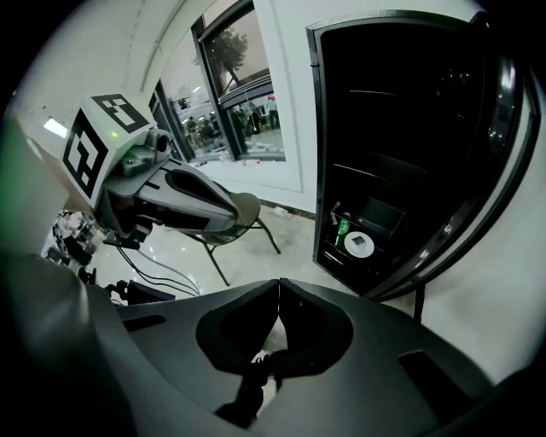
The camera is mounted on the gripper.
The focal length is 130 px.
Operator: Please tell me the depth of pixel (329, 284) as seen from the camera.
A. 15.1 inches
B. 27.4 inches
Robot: B
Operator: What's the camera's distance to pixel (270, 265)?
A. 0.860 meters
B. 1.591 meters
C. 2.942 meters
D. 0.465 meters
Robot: A
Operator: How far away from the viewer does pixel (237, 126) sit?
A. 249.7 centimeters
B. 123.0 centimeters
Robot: B
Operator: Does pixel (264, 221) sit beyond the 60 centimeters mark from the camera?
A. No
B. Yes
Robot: B
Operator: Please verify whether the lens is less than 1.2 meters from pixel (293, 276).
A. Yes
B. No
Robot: A
